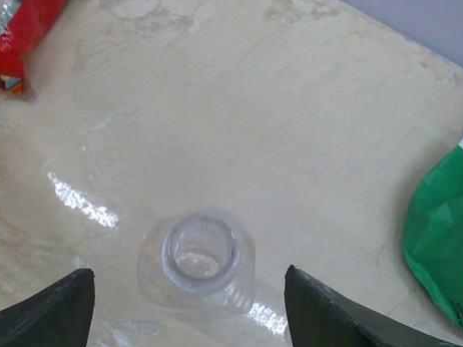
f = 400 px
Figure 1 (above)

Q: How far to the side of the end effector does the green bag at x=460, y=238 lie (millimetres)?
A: Right: 204 millimetres.
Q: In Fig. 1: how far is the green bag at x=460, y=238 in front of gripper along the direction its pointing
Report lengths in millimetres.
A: Around 101 millimetres.
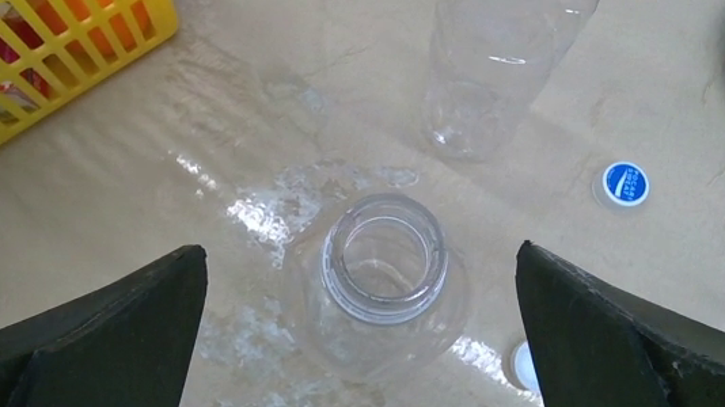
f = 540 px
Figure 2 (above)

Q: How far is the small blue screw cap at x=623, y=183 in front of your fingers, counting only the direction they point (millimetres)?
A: Around 133 millimetres.
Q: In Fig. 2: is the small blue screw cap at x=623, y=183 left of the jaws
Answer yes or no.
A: No.
